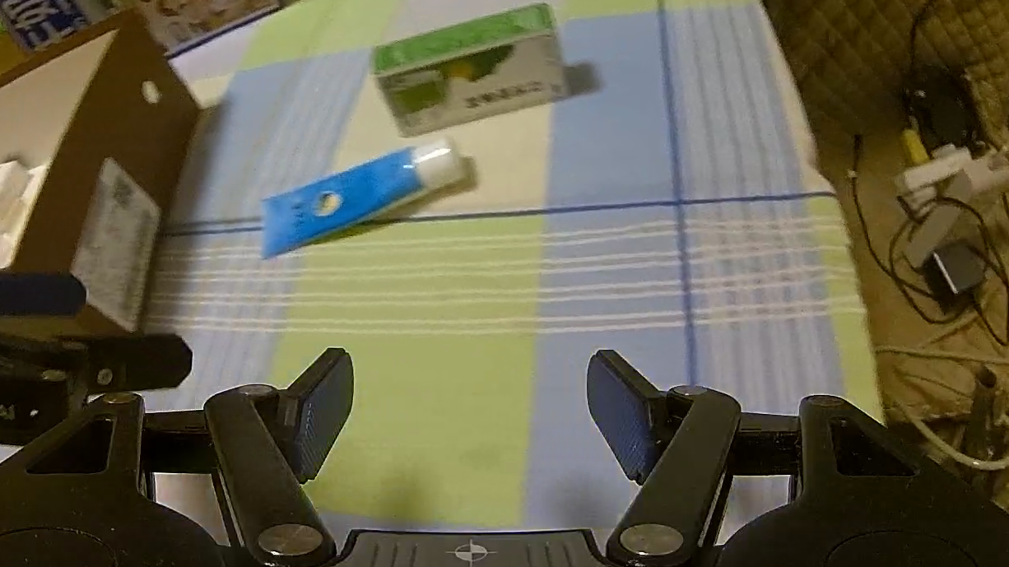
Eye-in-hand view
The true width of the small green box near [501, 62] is 6.1 cm.
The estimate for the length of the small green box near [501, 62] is 11.2 cm.
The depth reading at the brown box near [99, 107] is 35.8 cm.
